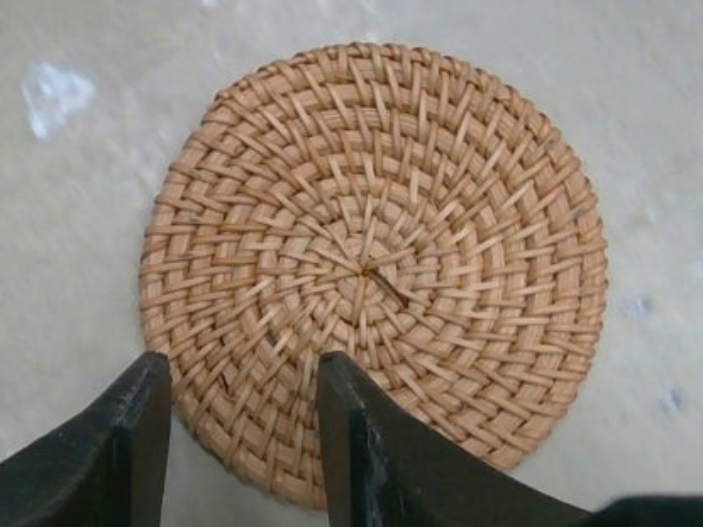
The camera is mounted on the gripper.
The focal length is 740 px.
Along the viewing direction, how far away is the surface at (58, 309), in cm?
15.7 cm
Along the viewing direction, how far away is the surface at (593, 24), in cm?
17.3 cm
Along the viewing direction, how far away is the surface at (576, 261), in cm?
15.9 cm
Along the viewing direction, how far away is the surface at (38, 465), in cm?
8.3 cm
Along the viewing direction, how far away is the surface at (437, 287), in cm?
15.6 cm
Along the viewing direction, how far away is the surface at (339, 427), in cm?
11.0 cm
